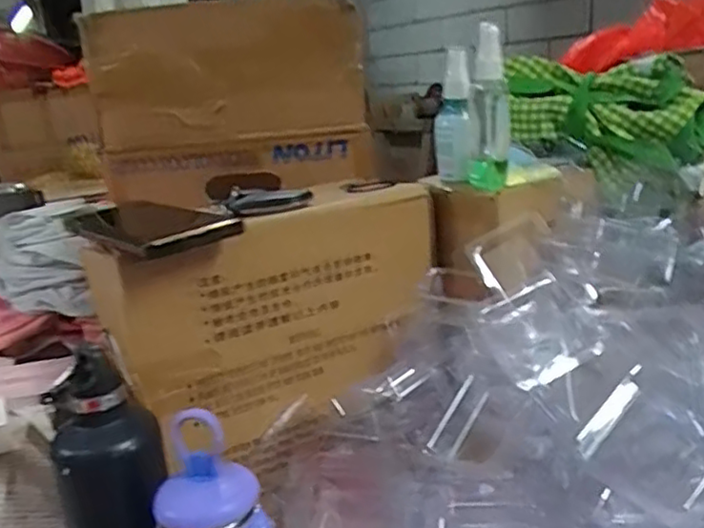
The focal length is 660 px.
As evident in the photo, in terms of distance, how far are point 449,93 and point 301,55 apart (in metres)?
0.369

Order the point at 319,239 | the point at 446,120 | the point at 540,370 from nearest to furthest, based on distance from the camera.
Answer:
the point at 540,370
the point at 319,239
the point at 446,120

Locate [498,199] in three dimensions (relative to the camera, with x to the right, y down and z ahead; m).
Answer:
(0.125, -0.055, 0.562)

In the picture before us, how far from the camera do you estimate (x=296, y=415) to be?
58.1cm

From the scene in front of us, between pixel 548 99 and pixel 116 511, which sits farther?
pixel 548 99

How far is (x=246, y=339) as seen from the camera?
1.785 feet

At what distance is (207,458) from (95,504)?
16.3cm

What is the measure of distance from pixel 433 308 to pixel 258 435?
0.620ft

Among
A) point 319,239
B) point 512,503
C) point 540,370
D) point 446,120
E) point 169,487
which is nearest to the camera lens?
point 169,487

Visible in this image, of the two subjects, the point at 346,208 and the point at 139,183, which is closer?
the point at 346,208

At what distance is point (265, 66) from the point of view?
895mm

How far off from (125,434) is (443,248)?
314mm

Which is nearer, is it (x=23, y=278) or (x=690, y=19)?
(x=23, y=278)

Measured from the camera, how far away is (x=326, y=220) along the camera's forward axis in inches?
21.97

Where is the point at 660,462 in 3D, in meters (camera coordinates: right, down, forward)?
(0.195, 0.126, 0.418)

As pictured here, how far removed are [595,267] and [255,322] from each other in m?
0.281

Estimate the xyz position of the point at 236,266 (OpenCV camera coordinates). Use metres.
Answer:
(-0.091, 0.002, 0.518)

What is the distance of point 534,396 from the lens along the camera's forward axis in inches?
18.82

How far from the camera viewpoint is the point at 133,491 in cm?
49.5

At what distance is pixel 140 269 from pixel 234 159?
33.6 cm

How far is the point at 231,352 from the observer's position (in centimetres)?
54.1

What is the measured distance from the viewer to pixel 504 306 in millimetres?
523

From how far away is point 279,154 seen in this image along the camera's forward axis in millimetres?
782
